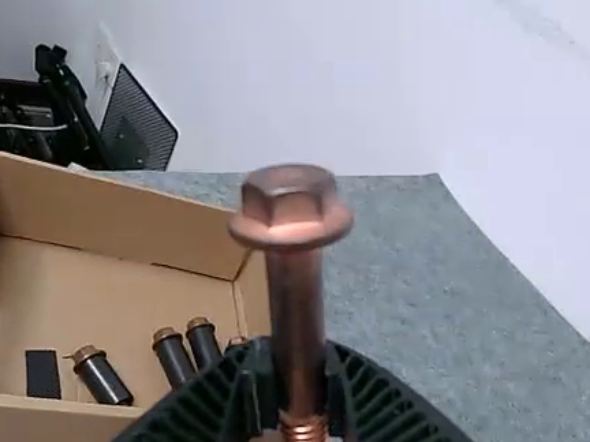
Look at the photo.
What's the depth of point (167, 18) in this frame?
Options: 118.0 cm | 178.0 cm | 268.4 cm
118.0 cm
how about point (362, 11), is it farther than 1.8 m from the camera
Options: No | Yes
No
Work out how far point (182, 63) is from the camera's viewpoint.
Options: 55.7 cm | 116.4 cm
116.4 cm
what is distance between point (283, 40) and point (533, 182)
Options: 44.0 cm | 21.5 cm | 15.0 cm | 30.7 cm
44.0 cm
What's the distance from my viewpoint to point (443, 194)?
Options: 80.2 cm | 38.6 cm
80.2 cm
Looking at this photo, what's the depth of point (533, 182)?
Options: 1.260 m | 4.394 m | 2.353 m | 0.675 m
0.675 m
